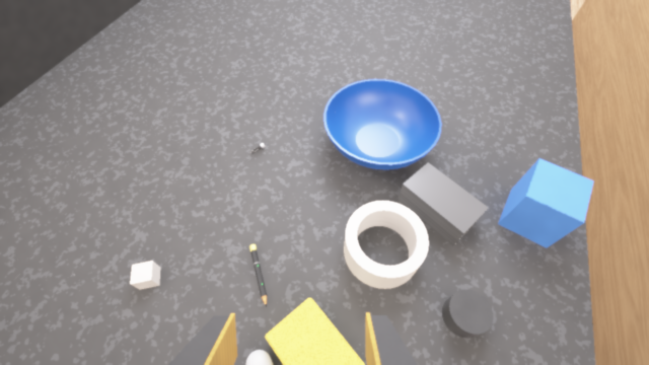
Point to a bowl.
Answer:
(381, 124)

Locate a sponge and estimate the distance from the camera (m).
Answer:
[310, 339], 0.354 m

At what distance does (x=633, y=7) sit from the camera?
0.916 m

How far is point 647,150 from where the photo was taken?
0.692m

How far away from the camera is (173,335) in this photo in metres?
0.391

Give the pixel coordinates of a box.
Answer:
[547, 204]

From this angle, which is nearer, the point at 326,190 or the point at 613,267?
the point at 326,190

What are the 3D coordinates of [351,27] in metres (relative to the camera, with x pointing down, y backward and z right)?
(-0.355, -0.746, 0.062)

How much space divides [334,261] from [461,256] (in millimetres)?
176

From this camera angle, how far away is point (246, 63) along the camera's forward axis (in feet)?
2.215

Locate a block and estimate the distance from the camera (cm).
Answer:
[145,275], 40.6 cm

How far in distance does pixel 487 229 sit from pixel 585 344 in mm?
167

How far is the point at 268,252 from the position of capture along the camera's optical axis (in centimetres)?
44.8

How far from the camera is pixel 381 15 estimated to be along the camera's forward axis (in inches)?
30.49

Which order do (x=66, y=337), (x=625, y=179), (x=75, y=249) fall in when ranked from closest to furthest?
(x=66, y=337), (x=75, y=249), (x=625, y=179)

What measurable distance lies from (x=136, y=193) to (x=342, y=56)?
47.3cm

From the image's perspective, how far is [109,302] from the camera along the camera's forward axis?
1.350 ft

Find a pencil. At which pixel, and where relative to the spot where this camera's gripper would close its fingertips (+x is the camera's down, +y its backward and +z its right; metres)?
(259,274), offset (0.070, -0.317, -0.078)

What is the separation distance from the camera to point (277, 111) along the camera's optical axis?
1.965ft

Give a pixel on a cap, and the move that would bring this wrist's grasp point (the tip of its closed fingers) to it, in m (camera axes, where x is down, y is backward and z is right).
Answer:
[467, 313], offset (0.102, -0.269, 0.174)

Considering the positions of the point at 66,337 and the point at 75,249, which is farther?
the point at 75,249

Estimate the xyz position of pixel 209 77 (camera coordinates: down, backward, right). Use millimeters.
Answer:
(-210, -650, -231)

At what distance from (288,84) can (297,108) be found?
2.78 inches
